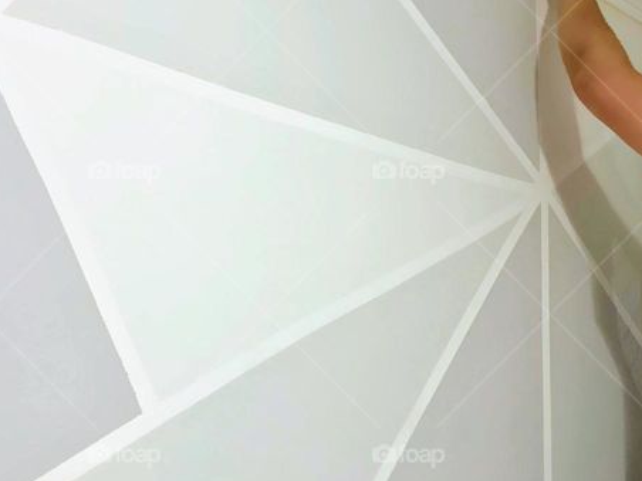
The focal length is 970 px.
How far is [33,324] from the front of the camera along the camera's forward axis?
3.63ft

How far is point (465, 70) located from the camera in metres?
1.72

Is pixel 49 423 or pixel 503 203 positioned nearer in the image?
pixel 49 423

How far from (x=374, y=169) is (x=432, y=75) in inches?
9.6

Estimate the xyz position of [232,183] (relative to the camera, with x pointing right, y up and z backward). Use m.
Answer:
(-0.12, 0.08, -1.33)

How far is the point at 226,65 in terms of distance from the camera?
53.1 inches

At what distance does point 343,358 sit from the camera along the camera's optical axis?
142cm

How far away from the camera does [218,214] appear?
1304mm

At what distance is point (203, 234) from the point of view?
128 cm

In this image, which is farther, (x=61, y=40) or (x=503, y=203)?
(x=503, y=203)

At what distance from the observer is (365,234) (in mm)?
1484

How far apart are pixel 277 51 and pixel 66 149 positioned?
0.38m

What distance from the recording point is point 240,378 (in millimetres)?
1286

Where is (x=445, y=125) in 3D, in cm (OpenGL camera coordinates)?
(22, 20, -166)

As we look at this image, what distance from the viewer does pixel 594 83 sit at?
1.67 meters

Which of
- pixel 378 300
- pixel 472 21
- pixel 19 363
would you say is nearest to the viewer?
pixel 19 363

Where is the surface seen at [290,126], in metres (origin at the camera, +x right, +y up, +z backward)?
(-0.04, 0.16, -1.41)

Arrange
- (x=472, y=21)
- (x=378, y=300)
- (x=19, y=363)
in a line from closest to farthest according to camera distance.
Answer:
(x=19, y=363) < (x=378, y=300) < (x=472, y=21)

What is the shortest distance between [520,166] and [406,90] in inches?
12.5

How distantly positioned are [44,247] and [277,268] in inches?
13.5

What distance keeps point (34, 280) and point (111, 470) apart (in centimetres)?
24

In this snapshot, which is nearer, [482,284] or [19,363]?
[19,363]

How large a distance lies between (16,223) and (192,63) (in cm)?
34
